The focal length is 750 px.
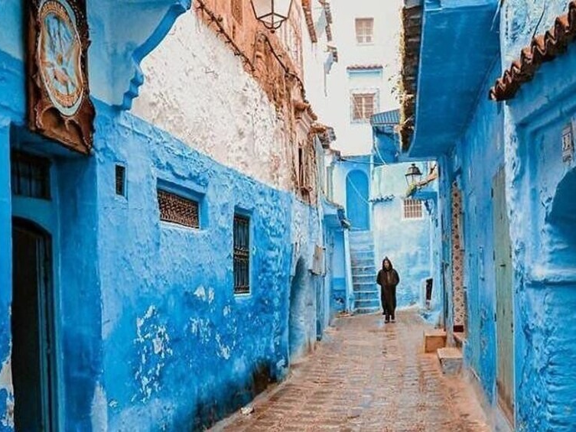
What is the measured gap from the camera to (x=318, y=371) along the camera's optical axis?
1238 centimetres

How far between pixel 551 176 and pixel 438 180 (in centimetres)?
1052

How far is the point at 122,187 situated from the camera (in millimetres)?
5824

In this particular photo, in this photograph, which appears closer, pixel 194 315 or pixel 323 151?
pixel 194 315

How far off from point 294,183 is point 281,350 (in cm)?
326

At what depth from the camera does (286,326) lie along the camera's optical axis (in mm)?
11610

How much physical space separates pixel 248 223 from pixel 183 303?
10.1 feet

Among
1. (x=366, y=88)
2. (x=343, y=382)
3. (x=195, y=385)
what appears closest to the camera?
(x=195, y=385)

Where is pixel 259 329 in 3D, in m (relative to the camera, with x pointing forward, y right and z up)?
(10.12, -0.38, -1.54)

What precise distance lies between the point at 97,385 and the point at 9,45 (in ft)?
7.89

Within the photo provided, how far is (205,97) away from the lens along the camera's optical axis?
8.09 m

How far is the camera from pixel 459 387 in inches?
398

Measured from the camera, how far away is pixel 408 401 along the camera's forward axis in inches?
376

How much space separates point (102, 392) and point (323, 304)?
14.3m

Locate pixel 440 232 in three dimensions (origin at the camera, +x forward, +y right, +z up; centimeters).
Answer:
(1575, 322, -34)

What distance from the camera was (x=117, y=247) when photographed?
18.5 feet

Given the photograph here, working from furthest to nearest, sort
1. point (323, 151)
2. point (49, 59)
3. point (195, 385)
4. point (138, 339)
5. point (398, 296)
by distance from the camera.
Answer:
point (398, 296)
point (323, 151)
point (195, 385)
point (138, 339)
point (49, 59)

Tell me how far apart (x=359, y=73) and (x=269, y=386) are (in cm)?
2574

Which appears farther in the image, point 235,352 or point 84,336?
point 235,352

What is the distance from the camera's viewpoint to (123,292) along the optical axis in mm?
5710

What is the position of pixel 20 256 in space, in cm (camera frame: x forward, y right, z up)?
(507, -182, -27)

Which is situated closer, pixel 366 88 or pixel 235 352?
pixel 235 352

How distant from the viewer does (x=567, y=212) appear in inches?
189
